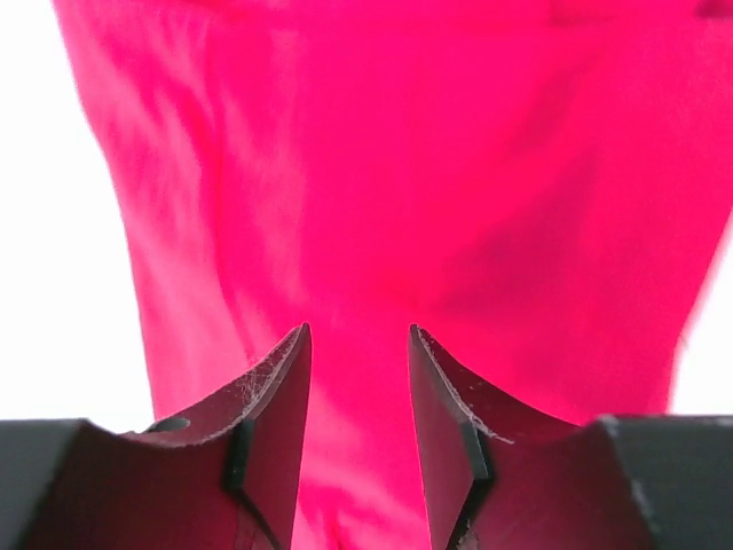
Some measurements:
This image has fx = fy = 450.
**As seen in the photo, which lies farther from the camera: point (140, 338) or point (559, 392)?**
point (140, 338)

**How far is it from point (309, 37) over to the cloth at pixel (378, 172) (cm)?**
5.7

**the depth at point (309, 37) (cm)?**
16.6

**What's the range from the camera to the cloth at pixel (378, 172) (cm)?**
16.6

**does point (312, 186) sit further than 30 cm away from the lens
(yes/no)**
no

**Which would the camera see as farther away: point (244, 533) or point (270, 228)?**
point (270, 228)

